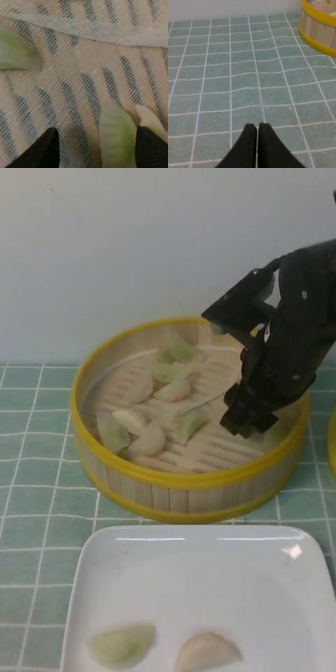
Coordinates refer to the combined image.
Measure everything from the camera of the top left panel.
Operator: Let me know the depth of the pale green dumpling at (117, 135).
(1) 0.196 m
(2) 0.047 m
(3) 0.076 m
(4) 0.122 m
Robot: 4
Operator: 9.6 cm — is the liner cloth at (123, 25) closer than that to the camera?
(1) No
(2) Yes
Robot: 1
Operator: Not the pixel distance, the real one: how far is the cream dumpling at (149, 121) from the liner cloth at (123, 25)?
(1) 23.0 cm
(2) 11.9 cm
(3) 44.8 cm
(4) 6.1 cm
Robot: 4
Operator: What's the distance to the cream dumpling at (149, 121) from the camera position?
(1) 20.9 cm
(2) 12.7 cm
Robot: 2
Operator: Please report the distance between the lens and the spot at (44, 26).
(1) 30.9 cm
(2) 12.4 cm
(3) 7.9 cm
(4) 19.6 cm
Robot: 2
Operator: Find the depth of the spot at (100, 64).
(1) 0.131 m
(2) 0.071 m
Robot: 1
